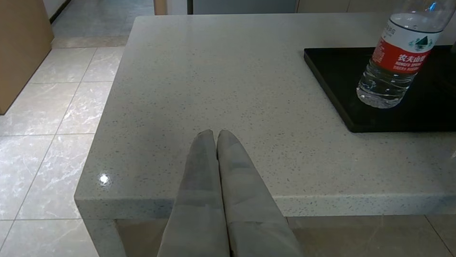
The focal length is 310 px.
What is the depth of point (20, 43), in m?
2.31
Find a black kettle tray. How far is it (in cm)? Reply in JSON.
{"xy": [429, 111], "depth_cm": 47.7}
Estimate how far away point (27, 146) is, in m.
1.79
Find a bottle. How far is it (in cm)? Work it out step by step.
Pixel: (423, 13)
Endpoints: (386, 25), (429, 52)
Apparent size = √((429 - 386)² + (52 - 25)²) = 51 px
Actual size ≈ 6.6 cm
Depth = focal length × actual size / apparent size = 310 × 6.6 / 51 = 40.1 cm
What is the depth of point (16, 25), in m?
2.26
